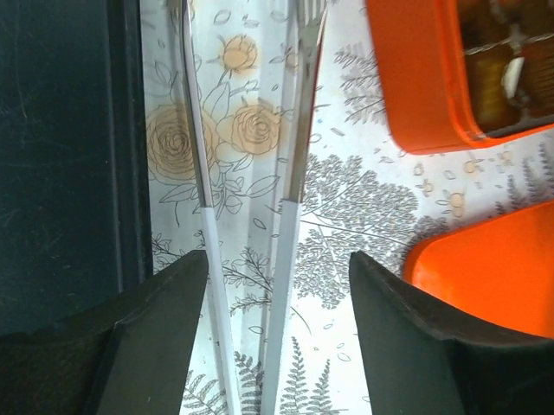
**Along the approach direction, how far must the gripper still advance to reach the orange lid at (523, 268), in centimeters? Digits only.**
5.7

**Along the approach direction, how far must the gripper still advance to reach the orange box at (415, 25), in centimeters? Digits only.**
10.6

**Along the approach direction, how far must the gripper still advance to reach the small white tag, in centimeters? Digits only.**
11.0

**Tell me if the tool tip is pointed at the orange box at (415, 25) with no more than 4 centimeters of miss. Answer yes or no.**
No

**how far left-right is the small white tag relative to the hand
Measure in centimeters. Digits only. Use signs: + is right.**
12.9

